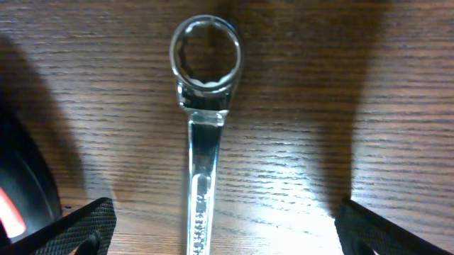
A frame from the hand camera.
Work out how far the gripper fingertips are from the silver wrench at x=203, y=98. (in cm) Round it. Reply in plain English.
approx 5 centimetres
